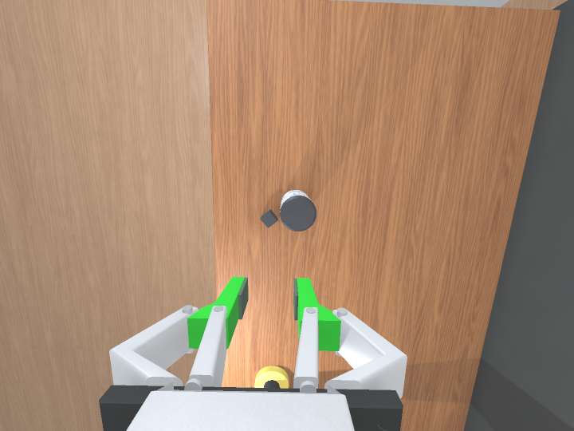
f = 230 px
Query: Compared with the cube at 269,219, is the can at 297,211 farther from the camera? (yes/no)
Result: no
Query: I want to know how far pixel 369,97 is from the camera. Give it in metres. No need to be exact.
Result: About 0.49 m from the camera.
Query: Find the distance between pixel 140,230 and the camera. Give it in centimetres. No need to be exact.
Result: It's roughly 141 cm from the lens.
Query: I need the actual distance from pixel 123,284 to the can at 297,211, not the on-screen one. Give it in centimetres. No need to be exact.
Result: roughly 159 cm
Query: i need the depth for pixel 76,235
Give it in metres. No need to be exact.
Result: Pixel 76,235 sits about 1.42 m away.
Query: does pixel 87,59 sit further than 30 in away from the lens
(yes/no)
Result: yes
